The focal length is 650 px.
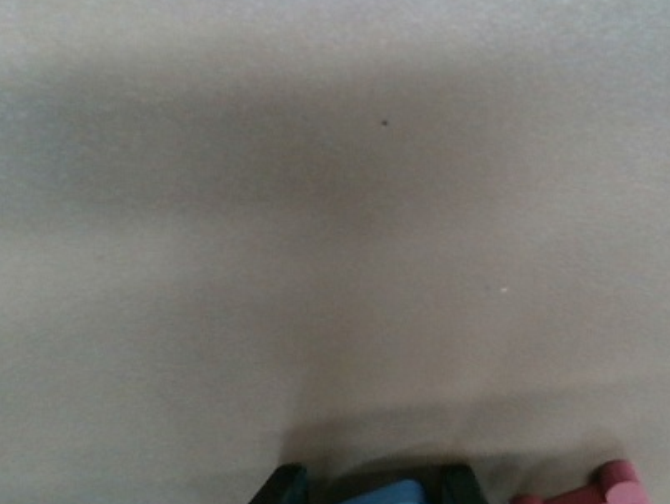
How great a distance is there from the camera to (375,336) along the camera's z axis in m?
0.140

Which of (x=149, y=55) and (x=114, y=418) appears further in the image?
(x=114, y=418)

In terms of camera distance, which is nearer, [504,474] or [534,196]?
[534,196]

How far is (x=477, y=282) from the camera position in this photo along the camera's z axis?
5.23 inches

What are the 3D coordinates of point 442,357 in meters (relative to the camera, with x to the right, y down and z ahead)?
(0.024, 0.023, 0.140)

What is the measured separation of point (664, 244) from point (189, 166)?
0.319ft

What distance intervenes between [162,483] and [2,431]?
38 mm

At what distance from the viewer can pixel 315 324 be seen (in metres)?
0.140

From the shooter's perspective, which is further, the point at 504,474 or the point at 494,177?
the point at 504,474

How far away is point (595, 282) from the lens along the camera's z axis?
5.11 inches

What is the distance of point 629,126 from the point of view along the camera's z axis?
11.9 centimetres

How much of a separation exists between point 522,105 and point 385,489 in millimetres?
92

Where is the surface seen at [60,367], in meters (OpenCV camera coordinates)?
(-0.060, 0.026, 0.151)

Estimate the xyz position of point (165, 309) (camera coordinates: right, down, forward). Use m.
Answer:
(-0.036, 0.012, 0.143)

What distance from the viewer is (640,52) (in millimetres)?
114

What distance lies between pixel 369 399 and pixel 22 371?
78 millimetres

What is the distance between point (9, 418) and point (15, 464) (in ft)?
0.043

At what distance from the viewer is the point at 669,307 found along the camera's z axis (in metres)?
0.130

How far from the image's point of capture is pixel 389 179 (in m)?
0.128

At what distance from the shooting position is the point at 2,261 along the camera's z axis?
14.4cm

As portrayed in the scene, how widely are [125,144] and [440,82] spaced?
0.062 m
